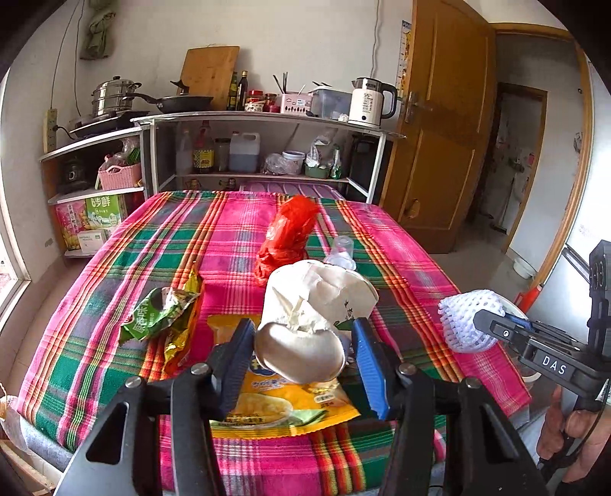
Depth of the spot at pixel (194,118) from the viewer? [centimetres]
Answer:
About 76.2 centimetres from the camera.
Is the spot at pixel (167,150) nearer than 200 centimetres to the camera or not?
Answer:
Yep
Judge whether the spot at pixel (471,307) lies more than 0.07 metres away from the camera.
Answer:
Yep
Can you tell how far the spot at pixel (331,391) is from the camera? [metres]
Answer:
It's roughly 0.155 metres from the lens.
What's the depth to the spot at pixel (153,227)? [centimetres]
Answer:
The camera is 36.1 centimetres from the spot at pixel (153,227).
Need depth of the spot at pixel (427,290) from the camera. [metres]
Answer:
I'd say 0.312 metres.
